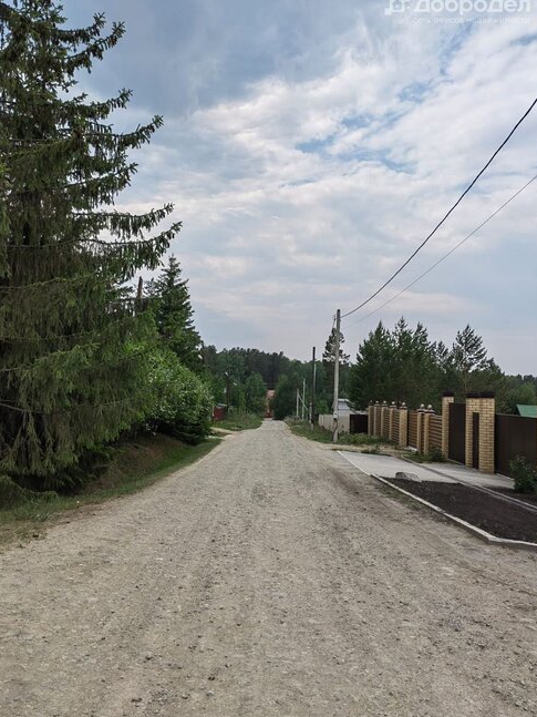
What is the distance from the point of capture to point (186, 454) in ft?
72.8

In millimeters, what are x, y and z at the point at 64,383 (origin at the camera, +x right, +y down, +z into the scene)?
(-2917, 364, 8115)

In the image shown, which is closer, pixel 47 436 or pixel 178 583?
pixel 178 583

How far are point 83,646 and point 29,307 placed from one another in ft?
19.1

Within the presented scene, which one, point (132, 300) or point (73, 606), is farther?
point (132, 300)

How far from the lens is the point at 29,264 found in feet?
29.8

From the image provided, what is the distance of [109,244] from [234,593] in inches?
266

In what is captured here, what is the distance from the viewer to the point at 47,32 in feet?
29.5

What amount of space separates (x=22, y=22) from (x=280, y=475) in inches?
395

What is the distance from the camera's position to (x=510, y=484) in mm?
13720

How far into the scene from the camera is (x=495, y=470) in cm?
1612

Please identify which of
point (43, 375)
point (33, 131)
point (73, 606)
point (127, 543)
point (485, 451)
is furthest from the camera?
point (485, 451)

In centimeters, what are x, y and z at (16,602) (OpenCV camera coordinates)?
(-192, 186, 434)

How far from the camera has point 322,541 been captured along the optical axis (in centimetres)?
667

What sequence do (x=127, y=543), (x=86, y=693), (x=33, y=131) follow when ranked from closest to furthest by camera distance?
1. (x=86, y=693)
2. (x=127, y=543)
3. (x=33, y=131)

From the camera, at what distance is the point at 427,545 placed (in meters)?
6.61

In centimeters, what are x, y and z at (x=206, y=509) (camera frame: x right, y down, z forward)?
(-95, 231, 870)

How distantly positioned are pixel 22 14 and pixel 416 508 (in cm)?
960

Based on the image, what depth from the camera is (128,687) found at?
10.1 ft

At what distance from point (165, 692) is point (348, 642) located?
1.29 meters

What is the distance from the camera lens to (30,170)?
7.98m

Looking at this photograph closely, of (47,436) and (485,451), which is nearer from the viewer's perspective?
(47,436)

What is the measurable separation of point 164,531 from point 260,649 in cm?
365
